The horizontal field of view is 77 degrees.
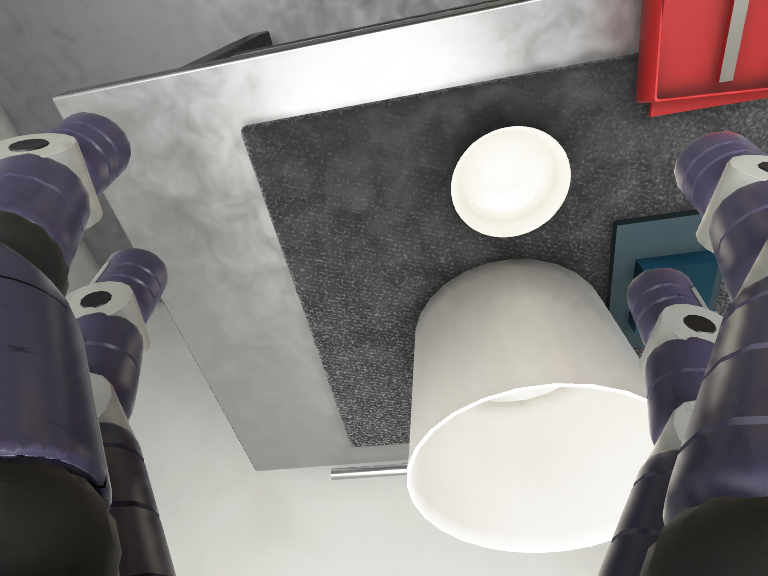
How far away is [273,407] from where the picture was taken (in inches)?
39.07

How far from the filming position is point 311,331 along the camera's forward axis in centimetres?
84.4

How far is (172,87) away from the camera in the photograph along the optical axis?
2.101ft

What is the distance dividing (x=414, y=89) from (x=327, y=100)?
116mm

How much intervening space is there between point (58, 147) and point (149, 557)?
120mm

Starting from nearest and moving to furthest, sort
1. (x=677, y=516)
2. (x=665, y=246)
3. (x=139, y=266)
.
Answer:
1. (x=677, y=516)
2. (x=139, y=266)
3. (x=665, y=246)

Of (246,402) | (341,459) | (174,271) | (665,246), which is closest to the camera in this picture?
(665,246)

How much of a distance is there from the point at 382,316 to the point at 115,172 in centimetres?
65.3

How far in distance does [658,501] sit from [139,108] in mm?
737

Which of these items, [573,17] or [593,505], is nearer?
[573,17]

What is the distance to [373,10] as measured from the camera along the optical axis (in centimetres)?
134.4

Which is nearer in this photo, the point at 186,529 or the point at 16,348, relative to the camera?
the point at 16,348

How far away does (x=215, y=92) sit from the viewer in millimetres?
641

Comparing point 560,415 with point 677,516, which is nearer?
point 677,516

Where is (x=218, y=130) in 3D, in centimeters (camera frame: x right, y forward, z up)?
(-23.1, 67.0, 22.0)

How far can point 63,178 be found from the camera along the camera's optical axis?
5.43 inches

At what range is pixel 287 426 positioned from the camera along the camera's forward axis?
102.5 cm

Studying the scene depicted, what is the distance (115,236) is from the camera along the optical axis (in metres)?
1.804

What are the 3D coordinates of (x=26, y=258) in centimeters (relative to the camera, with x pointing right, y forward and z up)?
(-7.9, 10.6, 0.6)

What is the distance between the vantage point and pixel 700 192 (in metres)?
0.159

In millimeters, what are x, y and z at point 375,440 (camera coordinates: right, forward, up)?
(-18, 1003, -319)

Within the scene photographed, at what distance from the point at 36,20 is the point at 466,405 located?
1676mm
